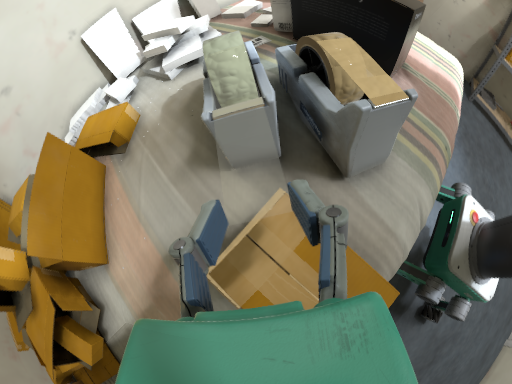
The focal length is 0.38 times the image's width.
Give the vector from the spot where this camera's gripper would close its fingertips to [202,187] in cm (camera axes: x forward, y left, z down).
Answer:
(14.3, 7.7, -2.0)

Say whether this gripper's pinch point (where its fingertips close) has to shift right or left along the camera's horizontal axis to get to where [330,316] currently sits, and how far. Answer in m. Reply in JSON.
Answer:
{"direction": "right", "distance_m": 0.016}

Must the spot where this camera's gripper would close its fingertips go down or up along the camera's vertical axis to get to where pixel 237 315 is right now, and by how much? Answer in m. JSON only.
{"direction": "down", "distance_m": 0.020}

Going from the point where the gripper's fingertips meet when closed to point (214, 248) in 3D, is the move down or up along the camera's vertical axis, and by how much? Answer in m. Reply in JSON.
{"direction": "down", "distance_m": 0.020}

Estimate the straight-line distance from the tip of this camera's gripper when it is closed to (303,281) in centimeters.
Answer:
8.4

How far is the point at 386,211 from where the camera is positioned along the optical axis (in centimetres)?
21.5

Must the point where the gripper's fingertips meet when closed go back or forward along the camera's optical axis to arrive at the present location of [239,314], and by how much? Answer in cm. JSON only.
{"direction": "back", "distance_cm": 8.1}

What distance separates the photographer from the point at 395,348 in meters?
0.022

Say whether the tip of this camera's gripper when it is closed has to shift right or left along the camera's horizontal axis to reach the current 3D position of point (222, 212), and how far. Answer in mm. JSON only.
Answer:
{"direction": "left", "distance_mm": 24}

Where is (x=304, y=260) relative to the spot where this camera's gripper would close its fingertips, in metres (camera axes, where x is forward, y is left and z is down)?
(0.036, -0.043, 0.048)

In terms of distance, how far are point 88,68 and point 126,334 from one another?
0.709m

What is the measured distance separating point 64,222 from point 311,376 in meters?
0.350

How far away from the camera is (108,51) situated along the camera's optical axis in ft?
1.112

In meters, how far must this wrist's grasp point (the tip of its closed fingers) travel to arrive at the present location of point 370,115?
0.128

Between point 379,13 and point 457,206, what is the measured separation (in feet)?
1.715

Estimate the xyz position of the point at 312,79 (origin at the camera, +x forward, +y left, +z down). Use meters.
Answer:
(0.193, -0.066, -0.132)

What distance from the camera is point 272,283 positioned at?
0.160 m

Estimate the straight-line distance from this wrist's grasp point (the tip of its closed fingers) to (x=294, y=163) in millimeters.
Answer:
149

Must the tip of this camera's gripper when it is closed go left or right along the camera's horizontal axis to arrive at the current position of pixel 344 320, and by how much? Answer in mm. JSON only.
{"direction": "right", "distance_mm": 19}

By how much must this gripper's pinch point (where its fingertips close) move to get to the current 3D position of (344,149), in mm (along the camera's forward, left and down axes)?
(65, -95, -59)
